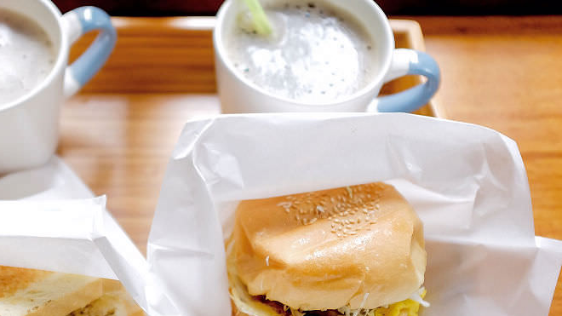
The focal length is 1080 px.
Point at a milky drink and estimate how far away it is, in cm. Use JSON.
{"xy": [305, 51], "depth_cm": 57.5}
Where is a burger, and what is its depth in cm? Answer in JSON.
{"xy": [326, 269], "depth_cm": 51.2}
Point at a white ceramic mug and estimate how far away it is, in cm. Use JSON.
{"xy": [9, 120], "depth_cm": 54.0}
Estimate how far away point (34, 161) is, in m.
0.583
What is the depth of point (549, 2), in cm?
66.5
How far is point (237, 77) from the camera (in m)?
0.551
